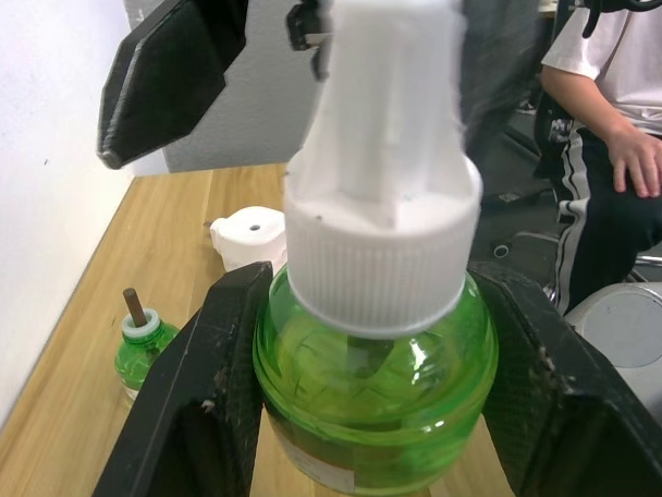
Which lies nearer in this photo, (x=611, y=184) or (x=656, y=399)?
(x=656, y=399)

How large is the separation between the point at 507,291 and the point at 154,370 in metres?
0.058

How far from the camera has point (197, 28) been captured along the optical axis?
0.108 metres

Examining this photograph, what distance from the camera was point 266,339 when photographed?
69mm

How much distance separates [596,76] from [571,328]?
1010 millimetres

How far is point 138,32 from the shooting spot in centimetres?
9.8

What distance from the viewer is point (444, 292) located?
6.1 cm

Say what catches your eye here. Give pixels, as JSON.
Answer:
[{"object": "new bottle", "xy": [376, 366]}]

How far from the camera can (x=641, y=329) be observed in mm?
289

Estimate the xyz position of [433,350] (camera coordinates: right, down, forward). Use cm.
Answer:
(1.5, 1.5, 6.4)

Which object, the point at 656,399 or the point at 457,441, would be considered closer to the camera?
the point at 457,441

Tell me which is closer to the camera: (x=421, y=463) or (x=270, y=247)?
(x=421, y=463)

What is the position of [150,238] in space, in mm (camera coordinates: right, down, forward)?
(-179, -10, 423)

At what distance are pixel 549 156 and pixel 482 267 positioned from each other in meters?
0.970

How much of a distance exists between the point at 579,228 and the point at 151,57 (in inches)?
37.81

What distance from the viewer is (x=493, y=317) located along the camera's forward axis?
0.240ft

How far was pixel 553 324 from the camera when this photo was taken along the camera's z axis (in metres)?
0.066

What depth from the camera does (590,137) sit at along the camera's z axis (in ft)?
2.885
